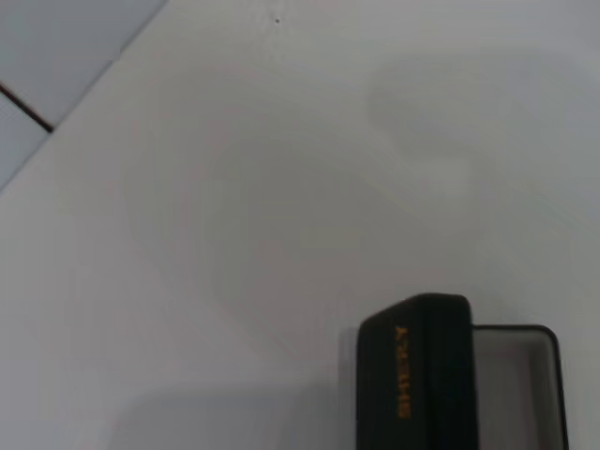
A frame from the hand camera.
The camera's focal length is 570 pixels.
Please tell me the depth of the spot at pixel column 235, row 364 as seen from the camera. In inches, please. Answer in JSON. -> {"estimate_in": 11.2}
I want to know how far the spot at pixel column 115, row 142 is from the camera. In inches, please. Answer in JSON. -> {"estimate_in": 13.5}
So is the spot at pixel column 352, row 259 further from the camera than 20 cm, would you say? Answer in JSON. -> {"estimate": true}
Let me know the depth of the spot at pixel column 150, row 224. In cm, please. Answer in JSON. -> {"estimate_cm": 32.0}
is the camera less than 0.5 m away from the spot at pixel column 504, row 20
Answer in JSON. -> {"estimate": true}
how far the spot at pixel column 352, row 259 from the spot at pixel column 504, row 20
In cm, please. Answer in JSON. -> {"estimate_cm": 15.7}
